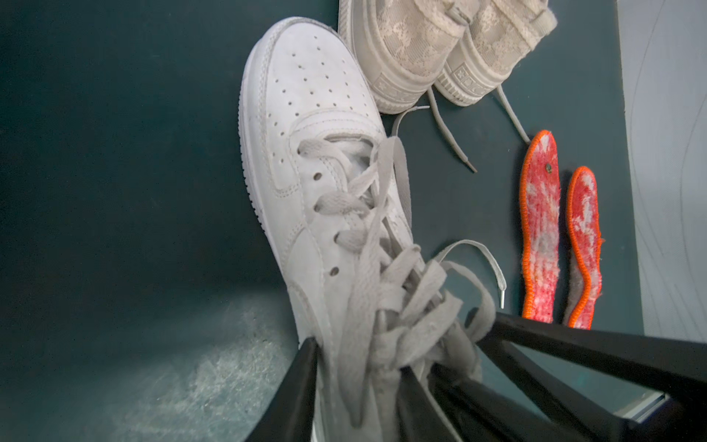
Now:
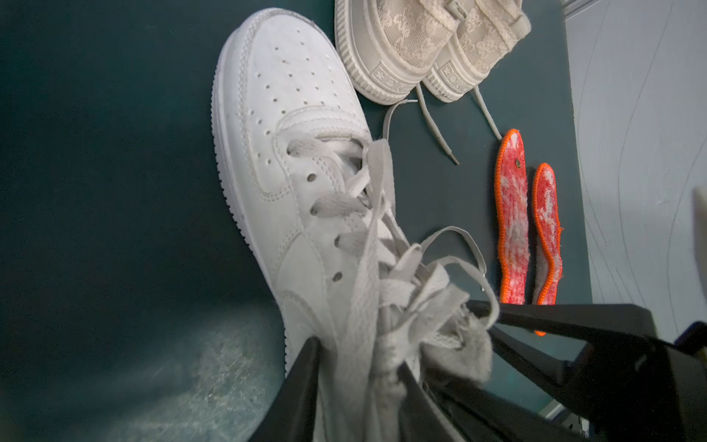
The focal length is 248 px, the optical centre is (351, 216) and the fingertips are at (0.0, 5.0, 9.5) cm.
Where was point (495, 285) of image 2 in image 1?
[517, 303]
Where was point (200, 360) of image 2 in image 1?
[197, 371]
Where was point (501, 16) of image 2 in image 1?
[521, 13]
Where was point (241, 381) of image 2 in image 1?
[236, 393]
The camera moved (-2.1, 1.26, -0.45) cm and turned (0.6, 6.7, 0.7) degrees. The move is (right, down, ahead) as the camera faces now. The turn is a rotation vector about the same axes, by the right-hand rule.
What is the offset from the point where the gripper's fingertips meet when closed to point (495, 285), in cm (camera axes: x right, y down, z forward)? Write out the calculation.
Same point in image 1: (517, 303)
Lens distortion: small
Corrected for the turn = (517, 303) rotated by (-0.6, -6.7, -0.7) degrees = (479, 298)
Disparity in x = 479 - 495 = -16 px
Pixels from centre = 479 - 351 = 128 px
Depth = (focal length * move right - pixels from centre * move ahead) / disparity = (248 * (-2.1) - 128 * (-0.45)) / (-16) = (-520.8 - (-57.6)) / (-16) = -463.2 / (-16) = 28.9 cm
Right of the camera ≈ 16.9 cm
Down from the camera ≈ 7.6 cm
Offset = (right, down, depth) - fingertips = (16.9, 7.6, 28.9) - (0.0, 5.0, 9.5) = (16.9, 2.6, 19.4) cm
If I closed now, would that point be between the fingertips? no
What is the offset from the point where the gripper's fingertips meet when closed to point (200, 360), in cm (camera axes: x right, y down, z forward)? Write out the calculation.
Same point in image 1: (197, 371)
Lens distortion: small
Corrected for the turn = (197, 371) rotated by (-0.6, -6.7, -0.7) degrees = (154, 390)
Disparity in x = 154 - 200 = -46 px
Pixels from centre = 154 - 351 = -197 px
Depth = (focal length * move right - pixels from centre * move ahead) / disparity = (248 * (-2.1) - (-197) * (-0.45)) / (-46) = (-520.8 - 88.65) / (-46) = -609.45 / (-46) = 13.2 cm
Right of the camera ≈ -8.0 cm
Down from the camera ≈ 7.2 cm
Offset = (right, down, depth) - fingertips = (-8.0, 7.2, 13.2) - (0.0, 5.0, 9.5) = (-8.0, 2.2, 3.7) cm
If I closed now, would that point be between the fingertips? no
